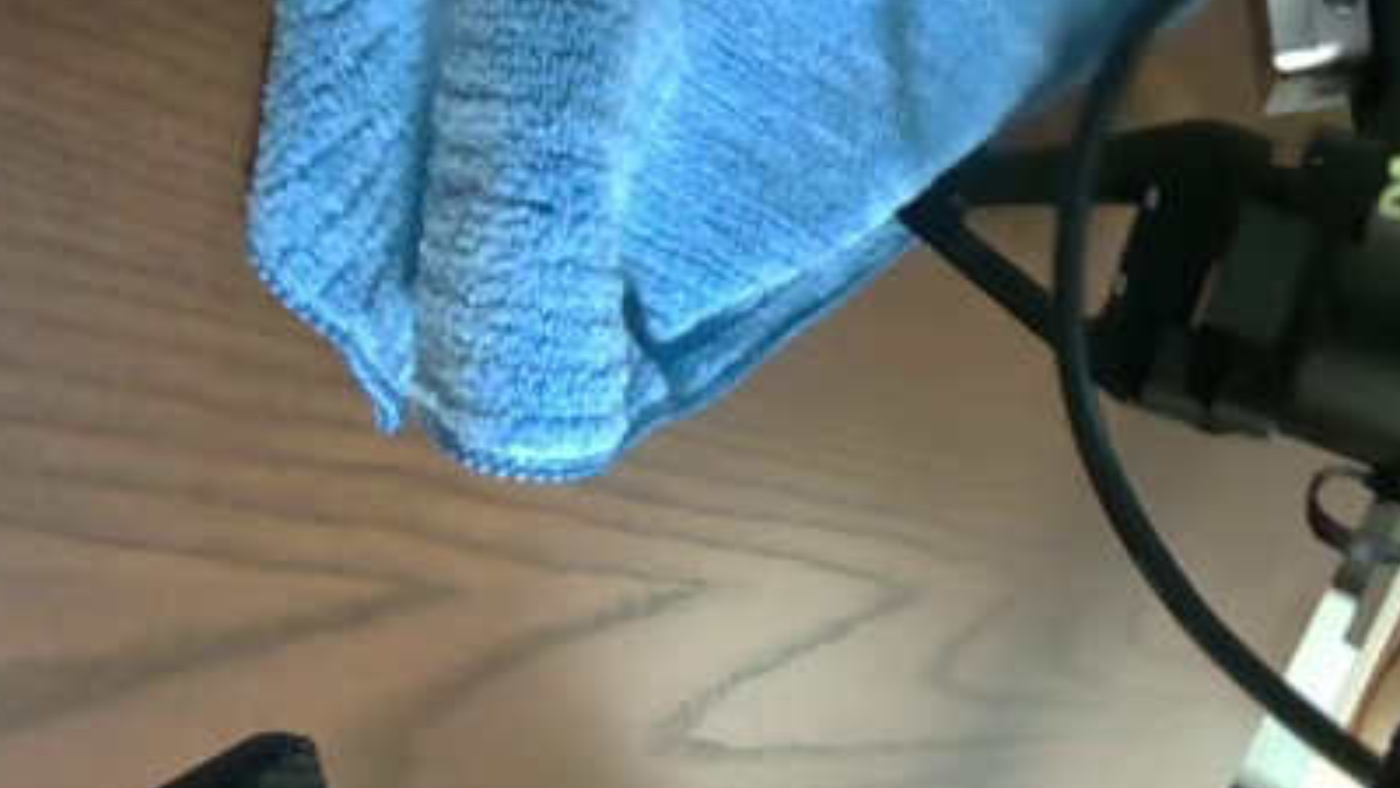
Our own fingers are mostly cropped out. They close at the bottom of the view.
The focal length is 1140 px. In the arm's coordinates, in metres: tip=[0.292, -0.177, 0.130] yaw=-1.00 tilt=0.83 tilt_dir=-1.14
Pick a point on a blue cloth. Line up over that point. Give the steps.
Blue cloth: at (526, 190)
Going straight down, the gripper lands at: (163, 263)
Gap right in the image ≈ 0.034 m
Gap up in the image ≈ 0.018 m
Image right, in the arm's axes = (cos(yaw), sin(yaw)) = (cos(-1.00), sin(-1.00)) = (0.540, -0.841)
Image up, in the arm's axes = (-sin(yaw), cos(yaw)) = (0.841, 0.540)
Move = gap right × image right + gap up × image up = 0.034 × (0.540, -0.841) + 0.018 × (0.841, 0.540) = (0.033, -0.019) m
New position = tip + move = (0.292, -0.177) + (0.033, -0.019) = (0.325, -0.196) m
Length of the move = √(0.033² + (-0.019)²) = 0.038 m
Lined up to begin with (within 0.02 m)? 0.038 ≥ 0.02, so no
